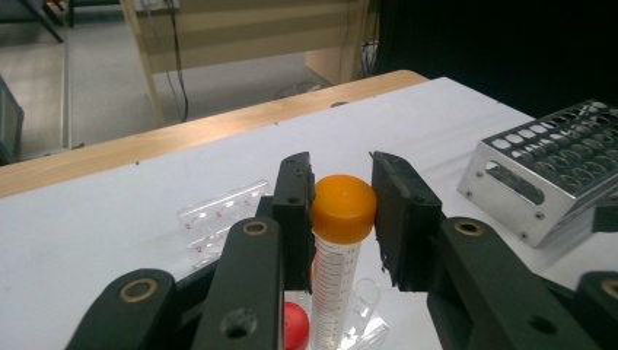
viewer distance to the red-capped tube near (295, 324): 12.6 cm
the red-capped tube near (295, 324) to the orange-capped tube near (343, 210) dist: 6.0 cm
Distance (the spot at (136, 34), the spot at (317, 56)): 120.1 cm
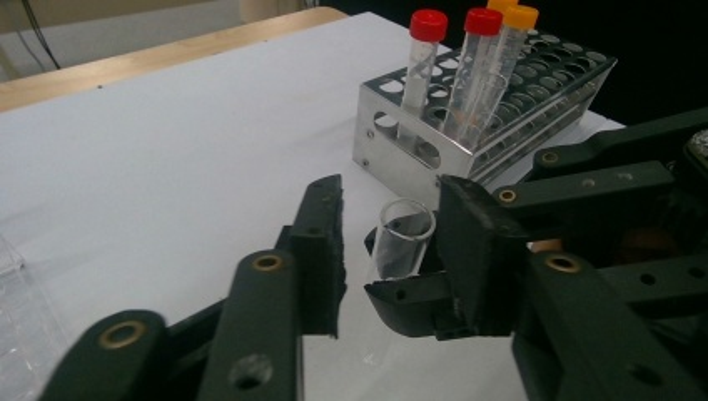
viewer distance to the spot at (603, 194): 10.6 cm
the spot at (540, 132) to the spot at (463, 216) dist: 25.7 cm
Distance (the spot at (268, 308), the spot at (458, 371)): 17.7 cm
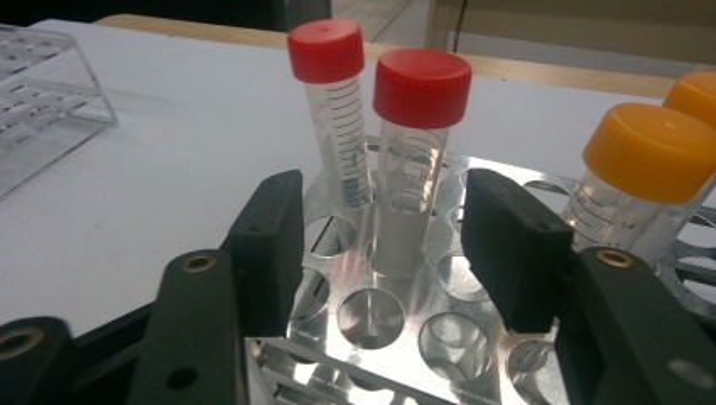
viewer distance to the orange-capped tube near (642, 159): 6.7 cm
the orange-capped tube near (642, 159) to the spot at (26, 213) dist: 31.5 cm
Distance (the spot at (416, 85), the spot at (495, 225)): 3.5 cm
